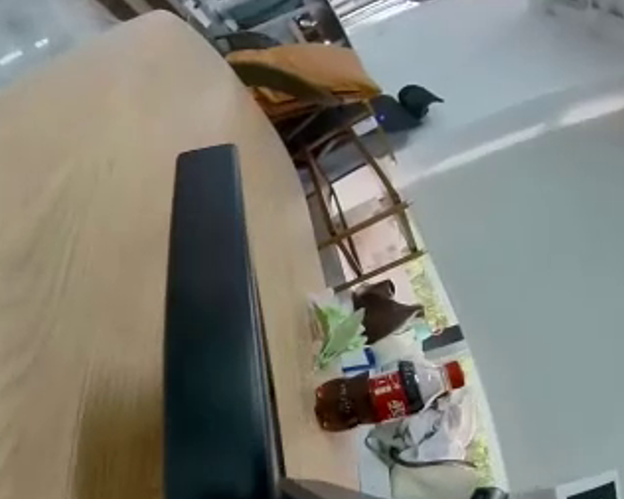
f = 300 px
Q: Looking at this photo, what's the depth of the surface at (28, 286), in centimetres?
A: 9.8 centimetres
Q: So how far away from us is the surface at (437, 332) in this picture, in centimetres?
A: 120.7 centimetres
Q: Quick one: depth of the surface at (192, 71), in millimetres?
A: 431 millimetres
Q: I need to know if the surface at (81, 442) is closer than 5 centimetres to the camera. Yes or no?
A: no
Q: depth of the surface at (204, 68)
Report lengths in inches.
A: 19.8 inches
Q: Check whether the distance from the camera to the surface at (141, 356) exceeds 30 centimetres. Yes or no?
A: no
